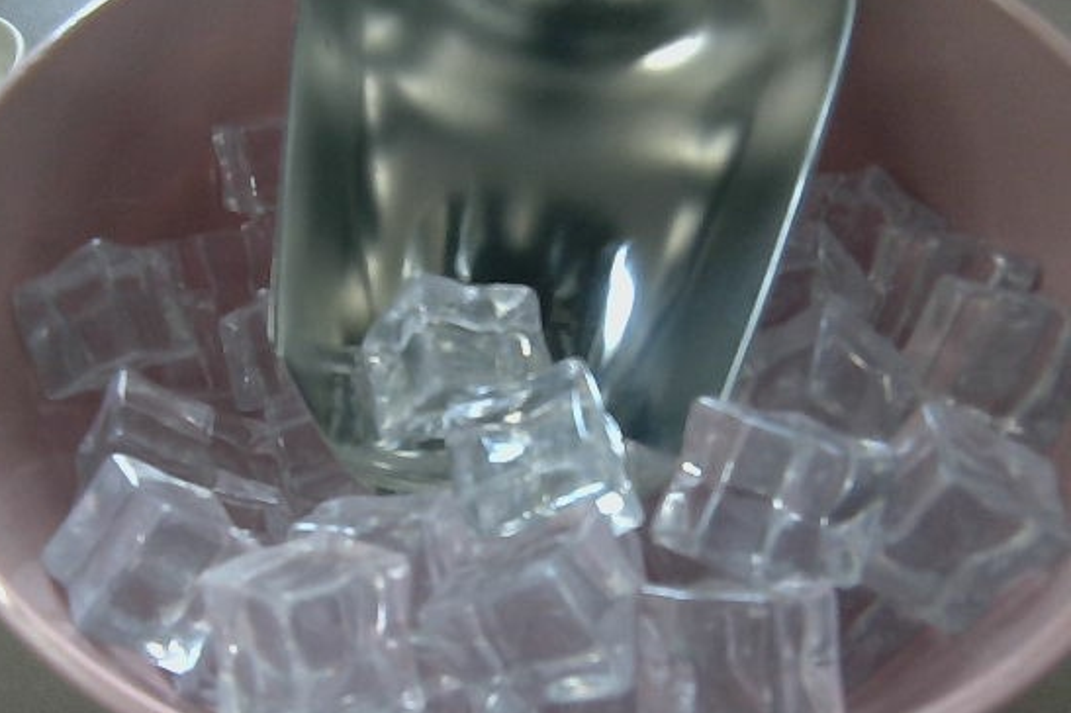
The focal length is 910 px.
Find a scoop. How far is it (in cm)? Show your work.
Location: (607, 149)
Edges: (279, 239), (784, 239)
Size in the image = 784 - 279 = 505 px
True size ≈ 9.7 cm
Depth = focal length * true size / size in the image = 910 * 9.7 / 505 = 17.5 cm
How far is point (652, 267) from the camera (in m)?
0.18
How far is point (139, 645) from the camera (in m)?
0.14
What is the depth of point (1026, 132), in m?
0.16
